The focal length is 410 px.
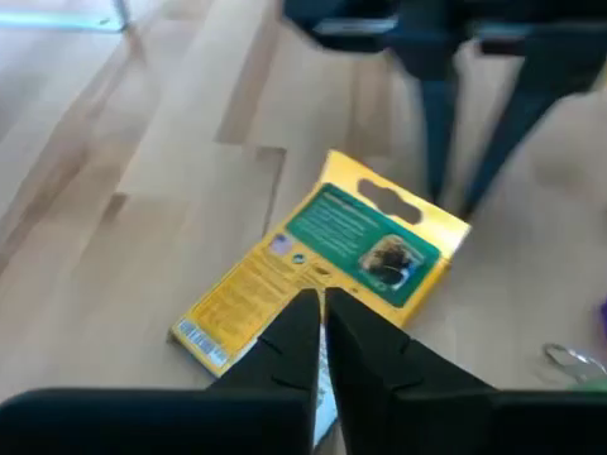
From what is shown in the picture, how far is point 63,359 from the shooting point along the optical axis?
16.2 cm

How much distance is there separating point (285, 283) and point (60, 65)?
9.51 inches

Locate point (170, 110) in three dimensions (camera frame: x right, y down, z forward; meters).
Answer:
(-0.083, -0.072, 0.250)

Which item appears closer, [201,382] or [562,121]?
[201,382]

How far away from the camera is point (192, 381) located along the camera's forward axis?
0.514 ft

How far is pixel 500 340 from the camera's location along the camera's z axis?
0.165 meters

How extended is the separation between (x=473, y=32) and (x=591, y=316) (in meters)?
0.126

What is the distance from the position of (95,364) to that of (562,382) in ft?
0.592

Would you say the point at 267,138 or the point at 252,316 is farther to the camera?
the point at 267,138

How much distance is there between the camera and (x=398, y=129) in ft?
0.775

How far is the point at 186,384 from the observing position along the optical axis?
15.6cm

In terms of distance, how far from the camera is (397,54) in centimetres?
17.0

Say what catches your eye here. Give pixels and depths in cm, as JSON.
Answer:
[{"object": "crayon box", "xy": [323, 258], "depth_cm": 17.5}]

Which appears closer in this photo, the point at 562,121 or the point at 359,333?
the point at 359,333

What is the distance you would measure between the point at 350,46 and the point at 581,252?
0.151m

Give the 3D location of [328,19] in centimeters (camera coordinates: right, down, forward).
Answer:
(1.1, -9.5, 18.8)

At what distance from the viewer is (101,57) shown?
284 millimetres

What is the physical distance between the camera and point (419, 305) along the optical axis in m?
0.168
